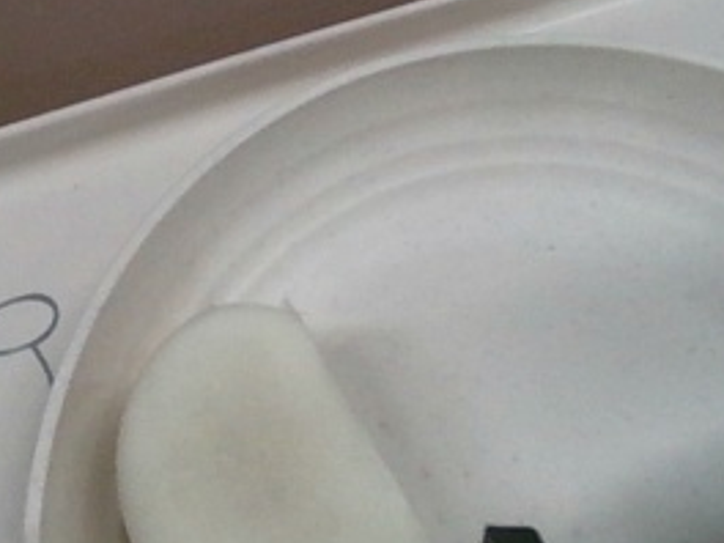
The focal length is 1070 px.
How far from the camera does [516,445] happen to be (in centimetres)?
21.9

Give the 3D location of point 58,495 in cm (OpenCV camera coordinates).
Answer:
(-5.5, 4.0, 19.1)

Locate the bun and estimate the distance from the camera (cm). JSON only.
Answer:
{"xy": [267, 495], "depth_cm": 16.9}

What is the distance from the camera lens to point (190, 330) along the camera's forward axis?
7.09 inches

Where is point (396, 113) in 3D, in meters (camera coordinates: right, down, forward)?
(0.007, -0.035, 0.234)

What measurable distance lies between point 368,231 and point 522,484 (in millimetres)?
60

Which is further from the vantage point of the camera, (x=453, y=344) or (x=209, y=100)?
(x=209, y=100)

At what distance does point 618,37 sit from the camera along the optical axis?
263 millimetres

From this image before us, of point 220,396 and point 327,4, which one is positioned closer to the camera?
point 220,396

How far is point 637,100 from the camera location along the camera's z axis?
0.809 feet

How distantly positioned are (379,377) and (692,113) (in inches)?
3.73

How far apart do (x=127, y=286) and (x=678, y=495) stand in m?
0.114

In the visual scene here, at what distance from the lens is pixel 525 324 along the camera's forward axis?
0.229m

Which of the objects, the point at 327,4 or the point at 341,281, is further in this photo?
the point at 327,4

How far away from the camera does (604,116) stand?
0.247 meters

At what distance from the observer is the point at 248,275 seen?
8.69 inches

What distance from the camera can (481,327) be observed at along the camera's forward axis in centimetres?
22.8
